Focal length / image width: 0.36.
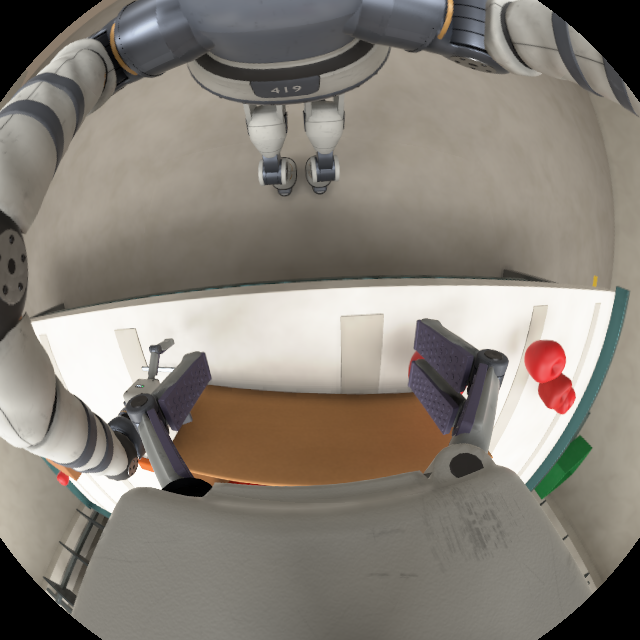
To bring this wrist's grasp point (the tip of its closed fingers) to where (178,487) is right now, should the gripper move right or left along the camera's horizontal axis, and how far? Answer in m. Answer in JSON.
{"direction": "left", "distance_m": 0.031}

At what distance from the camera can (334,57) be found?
0.491ft

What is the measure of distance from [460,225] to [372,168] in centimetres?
59.1

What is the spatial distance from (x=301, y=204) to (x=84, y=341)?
104.7 cm

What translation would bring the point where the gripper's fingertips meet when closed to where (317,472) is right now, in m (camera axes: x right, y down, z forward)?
(0.002, 0.189, 0.149)

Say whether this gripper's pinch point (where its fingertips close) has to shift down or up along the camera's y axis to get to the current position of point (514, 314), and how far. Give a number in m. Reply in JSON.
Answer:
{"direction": "up", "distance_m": 0.037}

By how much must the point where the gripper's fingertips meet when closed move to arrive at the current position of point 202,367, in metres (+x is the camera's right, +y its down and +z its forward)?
(-0.060, 0.003, -0.011)

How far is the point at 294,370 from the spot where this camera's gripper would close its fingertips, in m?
0.327

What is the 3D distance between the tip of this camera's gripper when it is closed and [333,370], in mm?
330

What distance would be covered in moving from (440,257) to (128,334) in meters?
1.385

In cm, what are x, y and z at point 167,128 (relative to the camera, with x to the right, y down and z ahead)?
(-88.0, -110.5, 81.1)

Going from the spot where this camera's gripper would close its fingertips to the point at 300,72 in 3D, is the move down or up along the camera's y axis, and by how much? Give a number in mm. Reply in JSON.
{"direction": "up", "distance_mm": 325}

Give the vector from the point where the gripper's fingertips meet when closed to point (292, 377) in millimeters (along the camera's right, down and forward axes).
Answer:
(-49, 90, 321)

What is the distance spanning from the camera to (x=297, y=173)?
0.983 m

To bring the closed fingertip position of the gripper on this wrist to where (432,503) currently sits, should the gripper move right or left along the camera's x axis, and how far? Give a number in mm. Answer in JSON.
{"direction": "right", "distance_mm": 23}

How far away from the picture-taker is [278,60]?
0.140m

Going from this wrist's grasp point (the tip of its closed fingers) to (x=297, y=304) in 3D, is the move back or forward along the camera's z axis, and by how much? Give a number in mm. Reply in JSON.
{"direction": "forward", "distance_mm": 272}

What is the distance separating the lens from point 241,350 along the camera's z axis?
42.5 centimetres

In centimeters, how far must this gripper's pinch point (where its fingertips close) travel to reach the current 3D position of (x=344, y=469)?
24.9

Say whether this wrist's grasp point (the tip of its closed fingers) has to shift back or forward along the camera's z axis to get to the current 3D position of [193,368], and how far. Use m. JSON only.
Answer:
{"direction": "back", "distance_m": 0.022}
